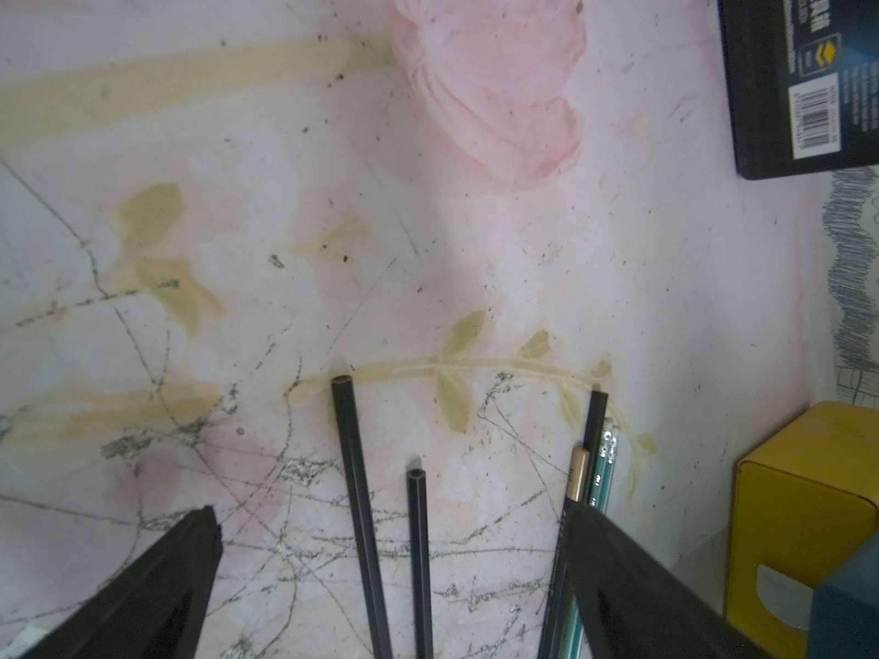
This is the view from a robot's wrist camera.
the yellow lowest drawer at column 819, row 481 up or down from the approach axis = down
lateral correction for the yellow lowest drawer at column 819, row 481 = right
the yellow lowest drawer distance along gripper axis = 0.126m
